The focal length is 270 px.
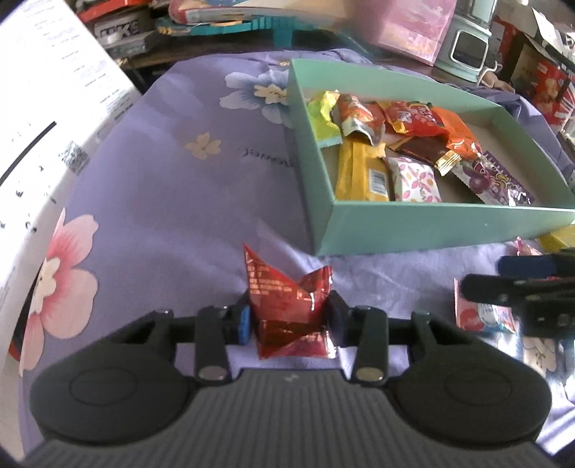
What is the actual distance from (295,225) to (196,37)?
538 millimetres

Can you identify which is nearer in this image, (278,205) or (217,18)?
(278,205)

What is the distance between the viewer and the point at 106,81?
0.355 meters

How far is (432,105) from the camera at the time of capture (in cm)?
33.3

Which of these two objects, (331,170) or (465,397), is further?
(331,170)

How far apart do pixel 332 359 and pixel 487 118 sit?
474 millimetres

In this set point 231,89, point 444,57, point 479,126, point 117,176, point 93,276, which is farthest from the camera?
point 444,57

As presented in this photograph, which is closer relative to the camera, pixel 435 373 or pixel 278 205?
pixel 435 373

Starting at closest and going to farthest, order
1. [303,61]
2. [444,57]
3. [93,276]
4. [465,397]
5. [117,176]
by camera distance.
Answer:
[465,397] < [93,276] < [117,176] < [303,61] < [444,57]

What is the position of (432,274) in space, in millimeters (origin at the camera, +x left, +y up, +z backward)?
(-114, -35, -189)

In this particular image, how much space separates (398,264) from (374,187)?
0.066 metres

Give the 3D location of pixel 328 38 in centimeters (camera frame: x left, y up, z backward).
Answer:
(-8.0, 39.2, -44.0)

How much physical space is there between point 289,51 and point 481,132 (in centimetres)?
37.4

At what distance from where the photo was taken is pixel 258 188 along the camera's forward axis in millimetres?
221

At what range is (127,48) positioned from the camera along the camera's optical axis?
387mm

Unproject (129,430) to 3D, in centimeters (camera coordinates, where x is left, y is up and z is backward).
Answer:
(3.2, -4.0, -3.5)

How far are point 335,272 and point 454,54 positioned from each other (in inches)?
26.93

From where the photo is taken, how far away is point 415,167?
0.227m

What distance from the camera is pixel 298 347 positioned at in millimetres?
125

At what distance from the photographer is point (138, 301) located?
0.158m

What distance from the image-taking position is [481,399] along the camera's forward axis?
4.0cm

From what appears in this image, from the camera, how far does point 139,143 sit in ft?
0.811

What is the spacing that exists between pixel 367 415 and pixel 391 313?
5.36 inches
